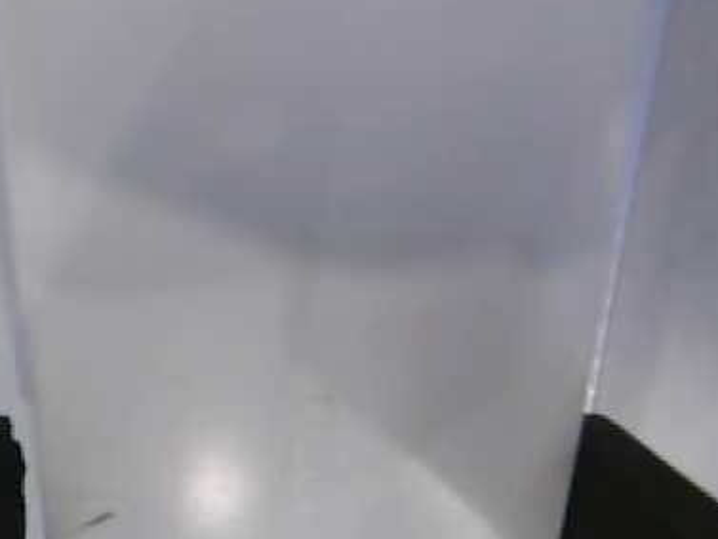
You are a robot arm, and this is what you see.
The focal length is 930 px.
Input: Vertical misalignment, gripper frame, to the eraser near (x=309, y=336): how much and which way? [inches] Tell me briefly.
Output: 1.0 inches up.
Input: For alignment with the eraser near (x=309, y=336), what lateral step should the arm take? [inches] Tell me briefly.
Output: Approximately 0.1 inches to the right.
